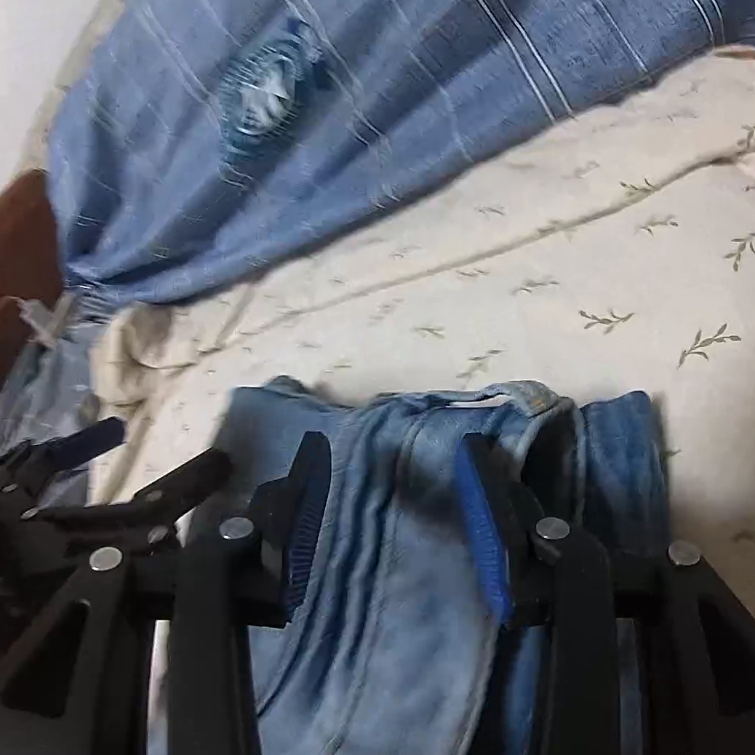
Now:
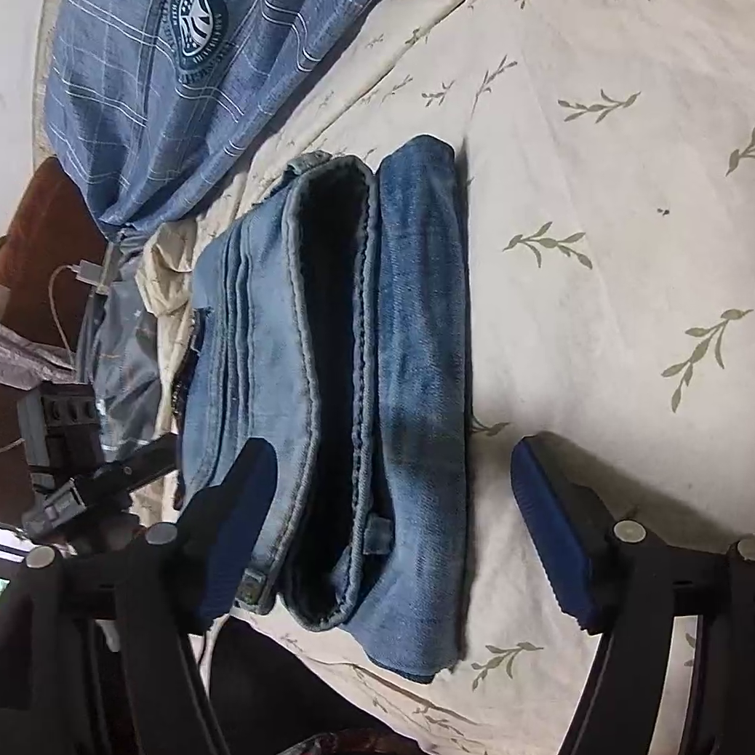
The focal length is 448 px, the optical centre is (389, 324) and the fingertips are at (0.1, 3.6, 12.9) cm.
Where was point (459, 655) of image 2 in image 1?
out of view
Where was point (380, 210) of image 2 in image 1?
[591, 472]
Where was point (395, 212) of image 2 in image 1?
[619, 482]
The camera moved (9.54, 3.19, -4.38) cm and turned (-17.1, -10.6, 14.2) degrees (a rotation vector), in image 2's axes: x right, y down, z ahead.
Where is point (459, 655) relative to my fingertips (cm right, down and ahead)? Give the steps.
Match in image 1: out of view, so can't triangulate
Estimated depth ≈ 11.0 cm
Right of the camera ≈ 2.2 cm
Down from the camera ≈ 10.3 cm
From the fingertips = (right, down, depth) − fingertips = (2.2, 10.3, 11.0) − (0.1, 3.6, 12.9) = (2.1, 6.7, -1.9) cm
Between the fingers? no
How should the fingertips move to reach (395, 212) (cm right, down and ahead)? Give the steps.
Match in image 1: (619, 482)
Lens distortion: too large to triangulate
Estimated depth ≈ 15.2 cm
Right of the camera = (x − centre x) × depth ÷ focal length = (395 − 389) × 15.2 ÷ 448 = 0.2 cm
Down from the camera = (y − centre y) × depth ÷ focal length = (212 − 324) × 15.2 ÷ 448 = -3.8 cm
From the fingertips = (right, down, depth) − fingertips = (0.2, -3.8, 15.2) − (0.1, 3.6, 12.9) = (0.1, -7.4, 2.3) cm
Between the fingers? no
